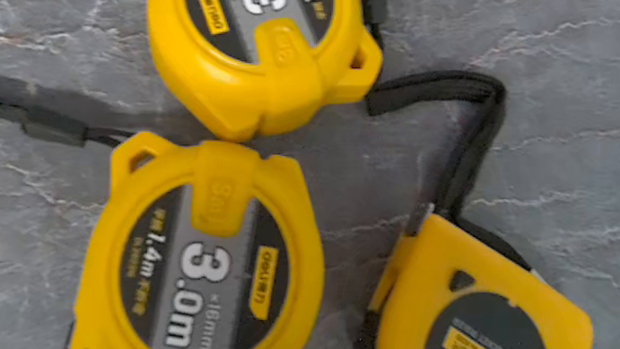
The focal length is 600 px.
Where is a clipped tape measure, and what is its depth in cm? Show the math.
Location: (197, 297)
Edge pixels: (89, 247), (316, 318)
Span in pixels = √((316 − 89)² + (318 − 247)²) = 238 px
Actual span ≈ 5.7 cm
Depth = focal length × actual span ÷ span in pixels = 600 × 5.7 ÷ 238 = 14.4 cm
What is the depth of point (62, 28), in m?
0.184
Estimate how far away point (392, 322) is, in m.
0.157
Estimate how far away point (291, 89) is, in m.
0.156
